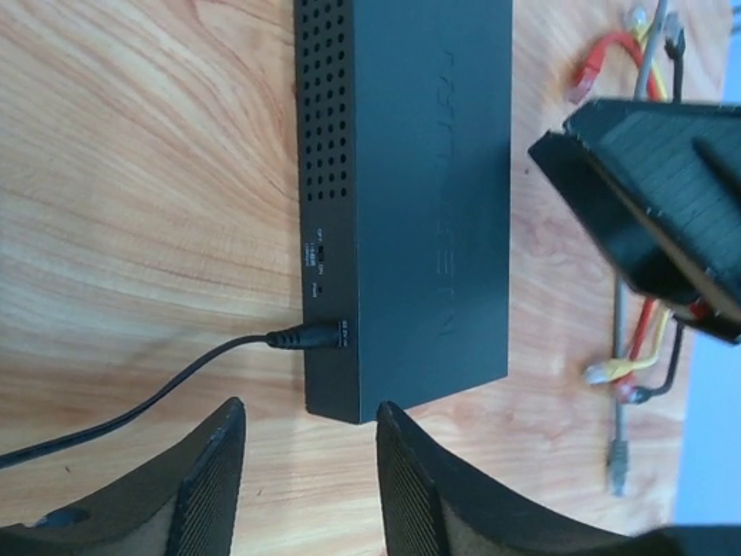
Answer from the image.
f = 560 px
claw tip to the small plug at (317, 334) distance ... 32 millimeters
